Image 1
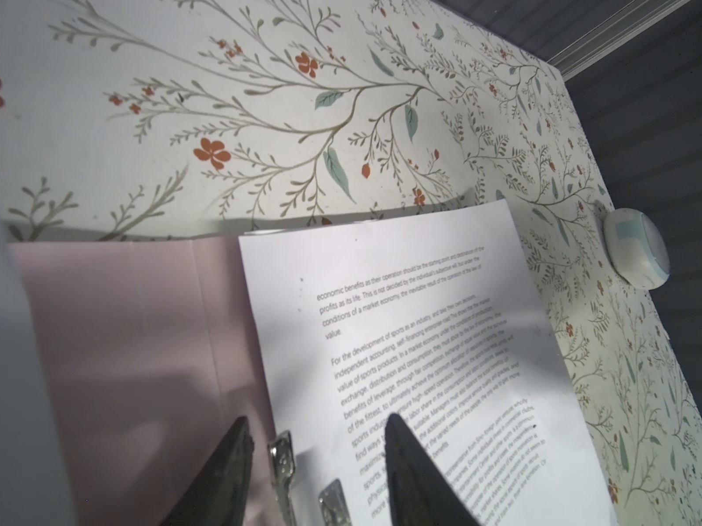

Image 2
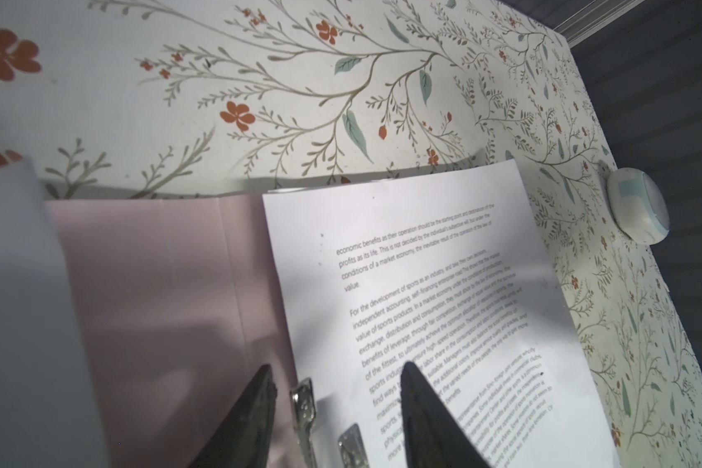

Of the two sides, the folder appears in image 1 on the left.
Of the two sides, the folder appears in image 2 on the left.
